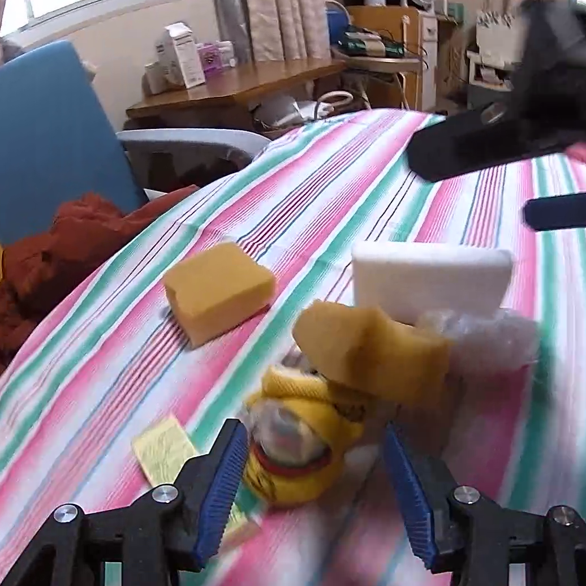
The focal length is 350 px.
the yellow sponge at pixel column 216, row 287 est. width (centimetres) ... 6.8
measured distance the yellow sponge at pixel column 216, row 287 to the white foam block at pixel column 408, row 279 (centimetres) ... 12.3
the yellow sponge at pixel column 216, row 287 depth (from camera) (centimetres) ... 22.4
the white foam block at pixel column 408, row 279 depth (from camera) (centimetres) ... 19.6
